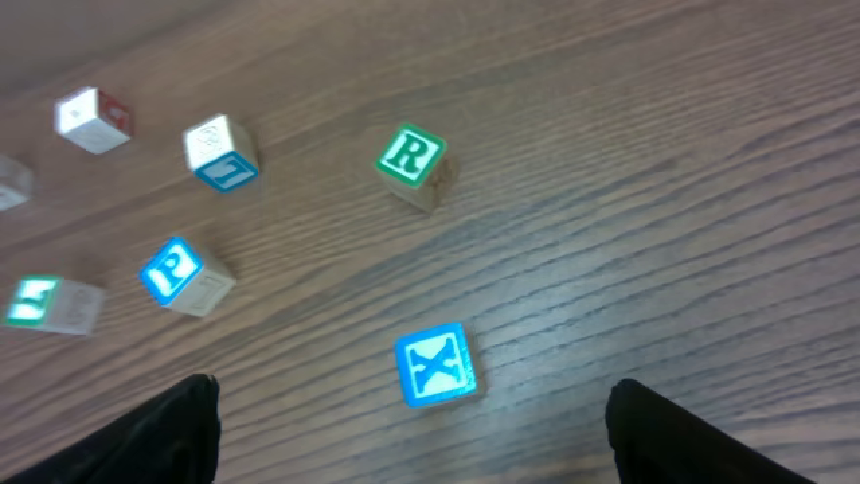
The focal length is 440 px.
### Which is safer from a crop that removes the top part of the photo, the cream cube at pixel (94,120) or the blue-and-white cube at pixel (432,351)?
The blue-and-white cube.

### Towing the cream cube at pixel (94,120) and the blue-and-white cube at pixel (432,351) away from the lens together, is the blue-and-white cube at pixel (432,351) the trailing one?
Yes.

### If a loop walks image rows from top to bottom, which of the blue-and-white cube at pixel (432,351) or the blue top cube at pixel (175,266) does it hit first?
The blue top cube.

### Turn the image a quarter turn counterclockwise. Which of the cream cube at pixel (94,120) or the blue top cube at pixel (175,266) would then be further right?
The blue top cube.

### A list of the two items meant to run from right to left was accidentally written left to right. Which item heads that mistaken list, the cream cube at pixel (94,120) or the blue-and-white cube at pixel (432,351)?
The cream cube.

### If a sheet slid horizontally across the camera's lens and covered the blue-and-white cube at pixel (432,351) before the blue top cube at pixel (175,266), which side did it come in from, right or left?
Right.

